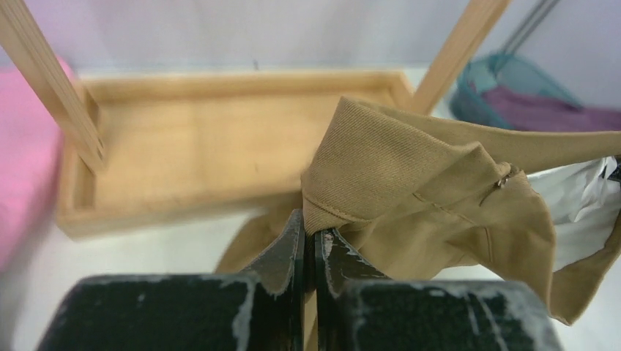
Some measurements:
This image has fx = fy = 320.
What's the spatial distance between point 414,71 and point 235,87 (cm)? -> 43.6 centimetres.
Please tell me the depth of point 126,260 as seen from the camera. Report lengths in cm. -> 38.8 centimetres.
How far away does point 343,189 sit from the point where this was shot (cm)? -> 11.4 centimetres.
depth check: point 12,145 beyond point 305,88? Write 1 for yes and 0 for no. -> 0
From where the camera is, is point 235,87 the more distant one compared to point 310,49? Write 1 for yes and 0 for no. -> 0
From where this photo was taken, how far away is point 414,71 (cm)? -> 75.0 centimetres.
